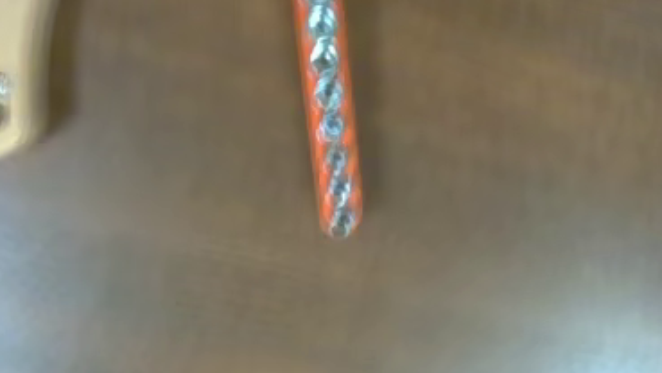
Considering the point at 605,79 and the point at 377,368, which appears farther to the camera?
the point at 377,368

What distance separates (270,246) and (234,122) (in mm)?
55

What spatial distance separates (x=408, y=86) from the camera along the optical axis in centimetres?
24.8

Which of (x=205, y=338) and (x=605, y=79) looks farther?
(x=205, y=338)

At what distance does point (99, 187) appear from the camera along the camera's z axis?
0.842 ft

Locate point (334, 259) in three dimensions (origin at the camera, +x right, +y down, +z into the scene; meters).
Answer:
(0.002, 0.032, 0.260)

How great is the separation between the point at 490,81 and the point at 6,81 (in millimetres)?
190

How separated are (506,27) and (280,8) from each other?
95 mm

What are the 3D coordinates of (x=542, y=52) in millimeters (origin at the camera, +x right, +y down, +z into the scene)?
(92, -58, 245)

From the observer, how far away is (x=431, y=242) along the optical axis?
0.259m

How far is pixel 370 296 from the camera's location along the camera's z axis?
0.263 m

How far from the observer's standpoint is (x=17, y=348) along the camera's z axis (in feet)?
0.879

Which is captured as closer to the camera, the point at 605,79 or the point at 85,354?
the point at 605,79

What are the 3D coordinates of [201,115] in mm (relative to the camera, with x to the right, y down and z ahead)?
(-52, -29, 251)

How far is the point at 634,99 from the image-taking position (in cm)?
24.7

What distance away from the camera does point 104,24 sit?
246 mm

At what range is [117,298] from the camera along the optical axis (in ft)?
0.866

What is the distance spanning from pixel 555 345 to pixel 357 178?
125mm

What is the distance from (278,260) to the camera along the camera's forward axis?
0.855 ft

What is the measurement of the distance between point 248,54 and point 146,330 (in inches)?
5.05

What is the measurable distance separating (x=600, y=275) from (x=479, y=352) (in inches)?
2.67
